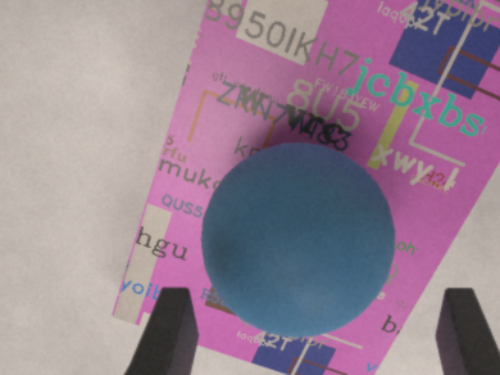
Looking at the gripper, is the book off to its left or its right?
right
what sideways move puts the gripper in line with the ball, in centimetres? Use signs: + is right.
-0.5
Tell me which way, left or right, the TCP should go for the surface at x=41, y=290.
left
camera to the ball distance pls
Use centimetres.
15.4
How far does the hand need to go straight ahead to be even with the book, in centimetres?
8.6
Moving forward 10 cm along where it's aimed, does the hand stay short of the surface at x=41, y=290? Answer yes or no.
No.
